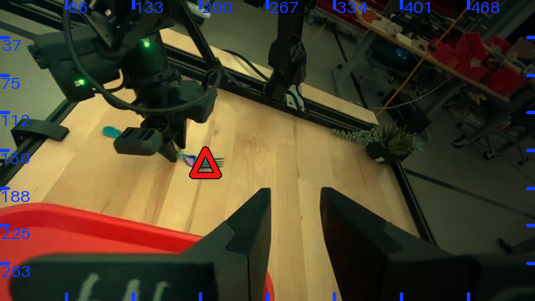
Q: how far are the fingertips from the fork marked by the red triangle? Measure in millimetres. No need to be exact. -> 387 mm
